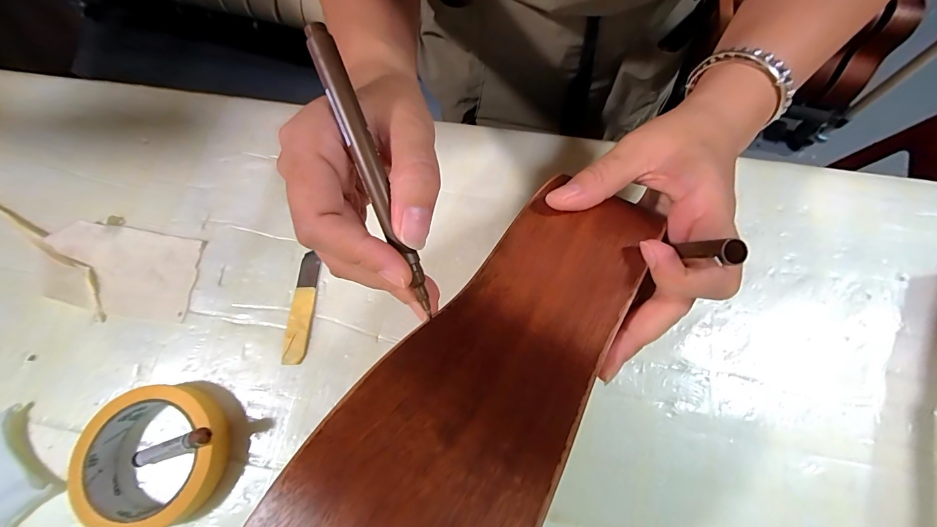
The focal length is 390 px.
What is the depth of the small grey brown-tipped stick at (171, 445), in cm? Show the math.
Opposite edges: (132, 464), (211, 433)
Physical span ~ 6.2 cm
Span in pixels = sqrt((211 - 132)**2 + (464 - 433)**2) = 85 px
Depth = focal length * physical span / span in pixels = 390 * 6.2 / 85 = 28.4 cm
